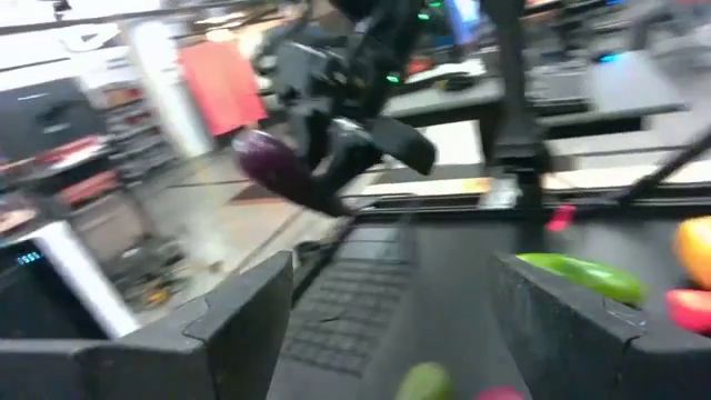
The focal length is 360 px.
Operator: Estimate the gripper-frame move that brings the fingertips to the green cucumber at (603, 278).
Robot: right by 29.2 cm / down by 18.2 cm / forward by 28.7 cm
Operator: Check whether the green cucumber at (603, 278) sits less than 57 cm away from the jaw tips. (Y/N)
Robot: Y
